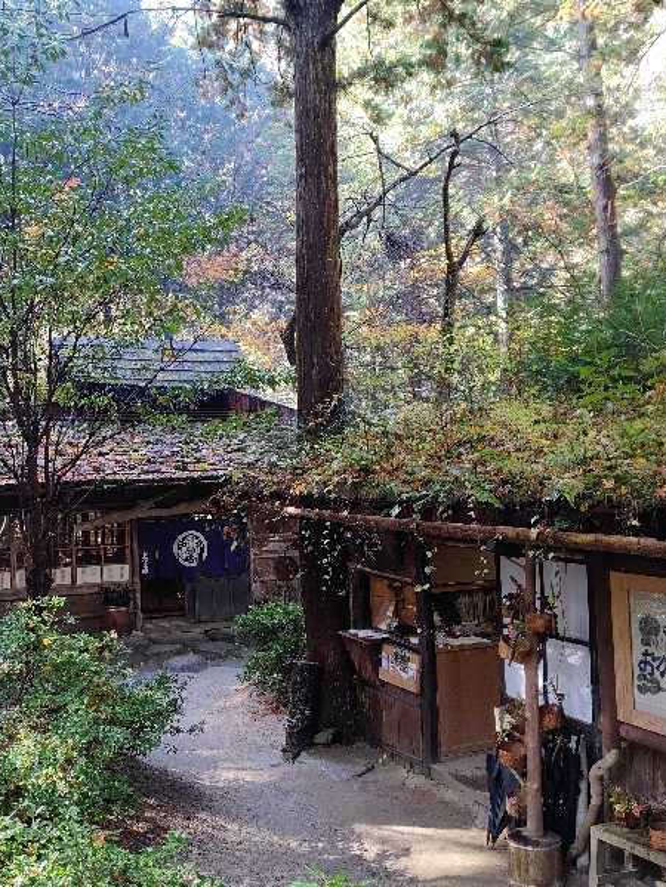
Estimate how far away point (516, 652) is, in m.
5.801
